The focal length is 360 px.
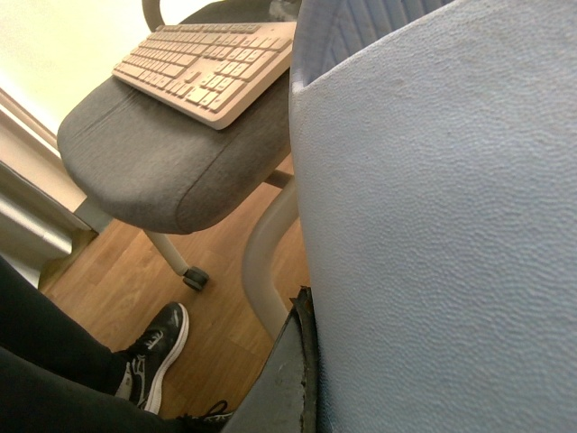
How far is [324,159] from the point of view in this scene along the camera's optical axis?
0.07 metres

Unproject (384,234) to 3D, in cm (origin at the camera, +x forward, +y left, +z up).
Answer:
(6.4, -1.7, -0.2)

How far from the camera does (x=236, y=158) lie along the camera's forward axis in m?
0.32

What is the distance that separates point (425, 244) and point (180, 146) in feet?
1.08

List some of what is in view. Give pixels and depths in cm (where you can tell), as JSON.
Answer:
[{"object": "grey office chair seat", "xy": [154, 153], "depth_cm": 37.6}, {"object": "keyboard", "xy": [208, 63]}]

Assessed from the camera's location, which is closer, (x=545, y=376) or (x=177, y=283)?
(x=545, y=376)

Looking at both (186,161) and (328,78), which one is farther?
(186,161)

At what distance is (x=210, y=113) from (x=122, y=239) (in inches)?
39.21

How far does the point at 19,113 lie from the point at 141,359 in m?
0.86

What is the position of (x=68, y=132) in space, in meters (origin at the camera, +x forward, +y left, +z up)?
(0.542, 0.333, 0.135)

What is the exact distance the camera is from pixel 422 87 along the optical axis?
6.0 cm

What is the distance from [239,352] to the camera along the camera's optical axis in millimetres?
736

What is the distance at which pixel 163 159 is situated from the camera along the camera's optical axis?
14.11 inches

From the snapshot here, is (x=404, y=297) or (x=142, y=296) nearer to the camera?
(x=404, y=297)

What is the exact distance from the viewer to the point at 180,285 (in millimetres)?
921

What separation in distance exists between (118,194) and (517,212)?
1.226 feet

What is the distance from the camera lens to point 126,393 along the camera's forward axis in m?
0.72

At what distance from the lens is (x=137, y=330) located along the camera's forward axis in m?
0.89
